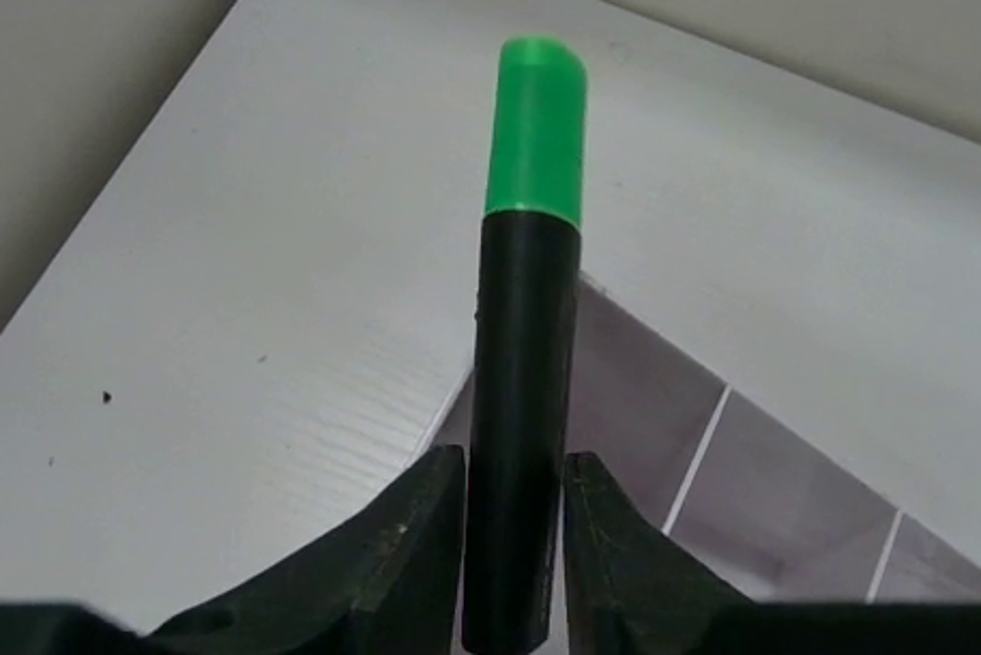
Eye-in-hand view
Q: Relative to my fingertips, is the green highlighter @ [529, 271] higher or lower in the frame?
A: Higher
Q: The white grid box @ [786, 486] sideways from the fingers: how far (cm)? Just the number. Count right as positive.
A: +6.8
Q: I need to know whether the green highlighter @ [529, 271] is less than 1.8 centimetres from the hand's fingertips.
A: No
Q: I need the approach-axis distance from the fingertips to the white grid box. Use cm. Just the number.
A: 3.1
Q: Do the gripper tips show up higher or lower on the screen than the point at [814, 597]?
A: Higher
